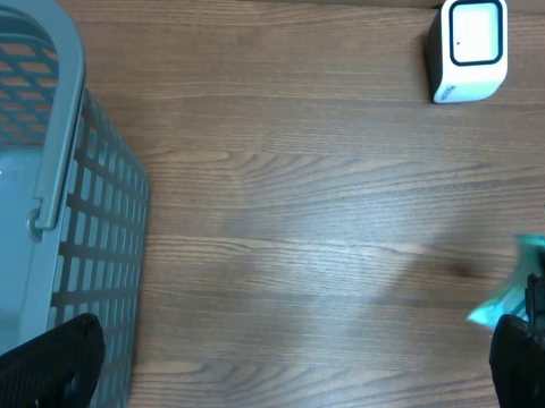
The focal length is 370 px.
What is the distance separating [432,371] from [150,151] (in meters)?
0.48

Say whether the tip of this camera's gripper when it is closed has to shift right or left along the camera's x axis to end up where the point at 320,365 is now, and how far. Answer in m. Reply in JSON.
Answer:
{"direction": "right", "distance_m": 0.058}

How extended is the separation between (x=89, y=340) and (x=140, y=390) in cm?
45.9

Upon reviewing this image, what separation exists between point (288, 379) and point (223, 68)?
0.45m

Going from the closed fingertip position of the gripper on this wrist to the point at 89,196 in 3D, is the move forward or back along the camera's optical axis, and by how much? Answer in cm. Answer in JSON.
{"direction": "forward", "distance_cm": 21.0}

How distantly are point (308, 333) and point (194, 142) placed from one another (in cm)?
30.6

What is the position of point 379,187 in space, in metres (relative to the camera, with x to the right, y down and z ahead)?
(0.151, -0.023, 0.510)

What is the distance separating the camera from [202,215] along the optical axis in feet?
1.68

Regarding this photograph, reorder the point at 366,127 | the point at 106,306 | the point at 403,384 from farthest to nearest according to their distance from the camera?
the point at 366,127 → the point at 403,384 → the point at 106,306

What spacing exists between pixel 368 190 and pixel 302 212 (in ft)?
0.32

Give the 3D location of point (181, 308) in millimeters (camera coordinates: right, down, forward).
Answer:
(-118, 137, 486)

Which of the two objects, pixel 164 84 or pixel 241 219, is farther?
pixel 164 84

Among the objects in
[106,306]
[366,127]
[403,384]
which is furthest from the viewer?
[366,127]

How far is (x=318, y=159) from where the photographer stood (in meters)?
0.52

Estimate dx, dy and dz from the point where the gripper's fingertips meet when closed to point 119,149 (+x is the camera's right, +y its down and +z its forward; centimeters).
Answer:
(-15.6, -8.9, 28.0)

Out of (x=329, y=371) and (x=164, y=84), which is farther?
(x=164, y=84)

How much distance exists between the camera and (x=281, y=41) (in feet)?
1.85

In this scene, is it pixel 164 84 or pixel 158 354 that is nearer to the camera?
pixel 158 354

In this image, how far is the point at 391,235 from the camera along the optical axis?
496 millimetres

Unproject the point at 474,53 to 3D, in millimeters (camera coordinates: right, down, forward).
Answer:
(267, -200, 472)

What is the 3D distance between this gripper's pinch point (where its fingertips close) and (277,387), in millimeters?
417

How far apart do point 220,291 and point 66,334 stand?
425 mm

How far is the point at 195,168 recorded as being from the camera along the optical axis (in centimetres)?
52.5

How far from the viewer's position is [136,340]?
0.48 m

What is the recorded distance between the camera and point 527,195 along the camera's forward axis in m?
0.50

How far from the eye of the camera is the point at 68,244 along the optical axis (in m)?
0.27

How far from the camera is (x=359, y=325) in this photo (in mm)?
474
